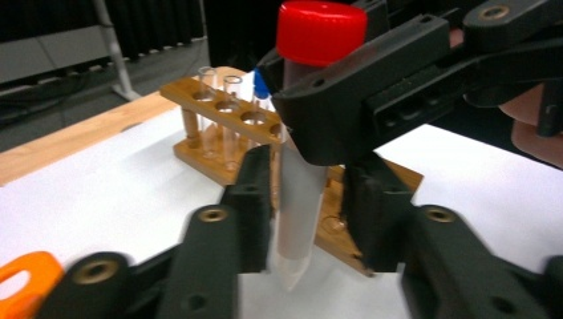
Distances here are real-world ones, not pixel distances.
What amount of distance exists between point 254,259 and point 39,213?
26.7 centimetres

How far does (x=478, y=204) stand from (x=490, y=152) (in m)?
0.110

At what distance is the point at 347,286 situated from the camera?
0.723 ft

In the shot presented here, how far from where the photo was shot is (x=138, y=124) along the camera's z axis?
1.230 feet

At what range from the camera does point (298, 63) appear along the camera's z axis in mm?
63

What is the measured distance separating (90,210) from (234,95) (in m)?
0.170

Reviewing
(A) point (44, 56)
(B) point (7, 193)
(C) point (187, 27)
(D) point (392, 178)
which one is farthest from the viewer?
(C) point (187, 27)

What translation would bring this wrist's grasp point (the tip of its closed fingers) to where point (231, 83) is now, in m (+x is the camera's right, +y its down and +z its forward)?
(-0.050, -0.071, 0.123)

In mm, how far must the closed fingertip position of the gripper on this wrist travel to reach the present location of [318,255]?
146

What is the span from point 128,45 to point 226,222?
2.333 metres

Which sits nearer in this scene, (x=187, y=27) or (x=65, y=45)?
(x=65, y=45)

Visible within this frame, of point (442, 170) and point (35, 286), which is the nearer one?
point (35, 286)

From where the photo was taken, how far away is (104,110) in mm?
1572

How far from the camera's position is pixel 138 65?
201.8 cm

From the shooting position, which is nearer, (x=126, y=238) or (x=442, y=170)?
(x=126, y=238)

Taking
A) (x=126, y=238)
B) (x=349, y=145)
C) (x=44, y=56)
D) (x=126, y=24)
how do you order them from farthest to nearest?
1. (x=126, y=24)
2. (x=44, y=56)
3. (x=126, y=238)
4. (x=349, y=145)

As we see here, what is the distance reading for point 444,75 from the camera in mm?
56

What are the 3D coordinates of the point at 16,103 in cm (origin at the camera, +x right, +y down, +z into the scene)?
(-145.4, -31.5, 157.1)

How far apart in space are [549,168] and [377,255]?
0.390m

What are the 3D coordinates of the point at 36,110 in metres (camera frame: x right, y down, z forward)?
(-1.309, -0.264, 1.527)

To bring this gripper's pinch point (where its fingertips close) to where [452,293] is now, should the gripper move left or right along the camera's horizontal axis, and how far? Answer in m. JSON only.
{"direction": "right", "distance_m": 0.024}

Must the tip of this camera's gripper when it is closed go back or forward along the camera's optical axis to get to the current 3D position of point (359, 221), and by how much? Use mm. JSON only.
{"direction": "back", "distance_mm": 20}

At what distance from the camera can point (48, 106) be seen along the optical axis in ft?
5.134

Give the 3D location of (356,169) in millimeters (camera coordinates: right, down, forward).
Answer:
(24, 3, 93)

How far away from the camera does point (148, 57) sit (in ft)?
7.008

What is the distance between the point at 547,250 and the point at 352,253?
0.182m

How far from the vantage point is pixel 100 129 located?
0.397 meters
